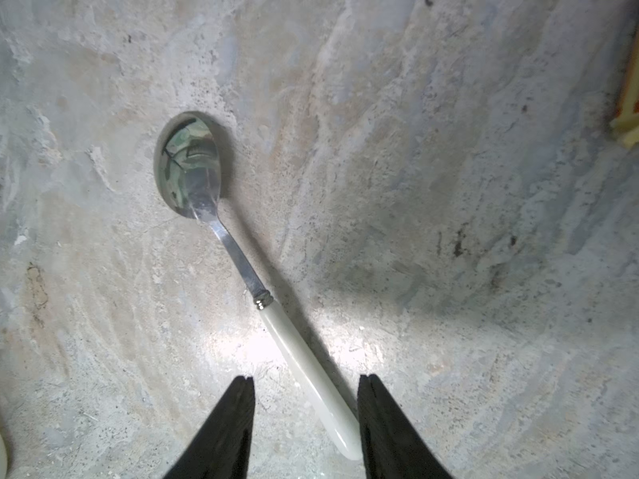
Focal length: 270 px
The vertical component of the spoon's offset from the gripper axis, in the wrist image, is 6.0 centimetres up.
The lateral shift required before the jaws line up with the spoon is 5.3 centimetres to the left.
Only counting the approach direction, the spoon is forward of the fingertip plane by 6.2 centimetres.
